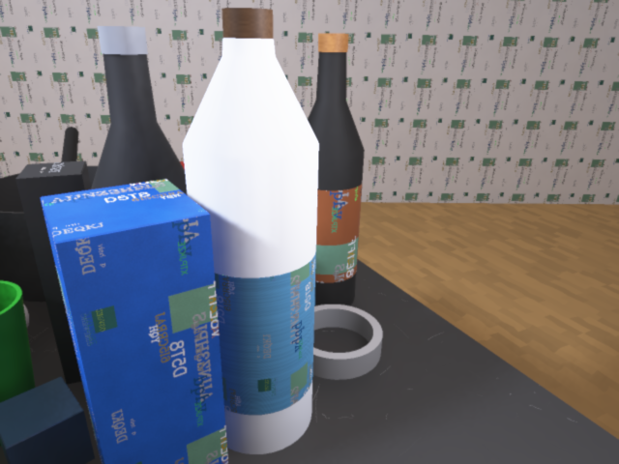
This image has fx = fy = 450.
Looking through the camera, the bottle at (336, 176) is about 466mm away.
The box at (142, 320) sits 248mm from the camera.
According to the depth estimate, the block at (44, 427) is 308mm from the camera.
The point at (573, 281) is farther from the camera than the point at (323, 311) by 1764mm.
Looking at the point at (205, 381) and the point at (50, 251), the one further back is the point at (50, 251).
